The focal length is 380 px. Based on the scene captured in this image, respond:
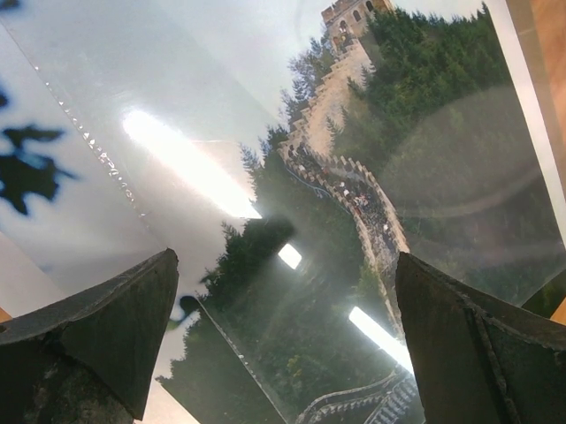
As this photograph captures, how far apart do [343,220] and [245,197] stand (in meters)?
0.054

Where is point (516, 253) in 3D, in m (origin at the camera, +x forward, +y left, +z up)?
(0.265, -0.165, -0.030)

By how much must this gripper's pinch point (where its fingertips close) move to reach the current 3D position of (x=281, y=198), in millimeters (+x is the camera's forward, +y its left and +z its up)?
(25, 1, 25)

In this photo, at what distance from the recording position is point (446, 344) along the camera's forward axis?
0.333 ft

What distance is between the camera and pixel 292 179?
0.176 metres

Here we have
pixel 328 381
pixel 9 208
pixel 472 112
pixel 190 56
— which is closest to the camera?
pixel 9 208

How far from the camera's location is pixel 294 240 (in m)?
0.179

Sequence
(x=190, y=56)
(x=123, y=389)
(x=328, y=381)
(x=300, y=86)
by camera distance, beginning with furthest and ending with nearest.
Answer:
(x=328, y=381) > (x=300, y=86) > (x=190, y=56) > (x=123, y=389)

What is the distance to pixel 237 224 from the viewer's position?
16.5 cm

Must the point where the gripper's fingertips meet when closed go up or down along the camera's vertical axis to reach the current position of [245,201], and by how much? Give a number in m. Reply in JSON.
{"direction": "up", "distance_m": 0.023}

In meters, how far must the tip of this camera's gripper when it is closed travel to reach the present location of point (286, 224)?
0.030

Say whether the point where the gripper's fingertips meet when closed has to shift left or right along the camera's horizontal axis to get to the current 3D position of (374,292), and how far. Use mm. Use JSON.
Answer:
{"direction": "right", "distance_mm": 49}

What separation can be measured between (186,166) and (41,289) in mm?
67

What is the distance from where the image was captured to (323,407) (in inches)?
7.75

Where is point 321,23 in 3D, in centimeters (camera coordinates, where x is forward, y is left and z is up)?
(17.5, -1.8, 8.7)

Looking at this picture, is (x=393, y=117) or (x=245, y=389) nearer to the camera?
(x=245, y=389)

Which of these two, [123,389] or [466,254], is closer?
[123,389]

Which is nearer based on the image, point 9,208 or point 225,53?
point 9,208

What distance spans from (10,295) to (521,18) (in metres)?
0.312

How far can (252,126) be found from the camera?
6.47 inches

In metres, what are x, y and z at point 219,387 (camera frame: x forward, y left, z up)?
(0.169, 0.028, -0.078)

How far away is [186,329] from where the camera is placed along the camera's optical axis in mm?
159

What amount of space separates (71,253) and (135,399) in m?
0.058

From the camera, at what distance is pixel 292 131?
17.3 cm

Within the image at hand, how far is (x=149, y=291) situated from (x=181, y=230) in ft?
0.131

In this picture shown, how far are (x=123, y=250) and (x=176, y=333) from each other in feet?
0.135

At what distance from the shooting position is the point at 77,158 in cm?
13.5
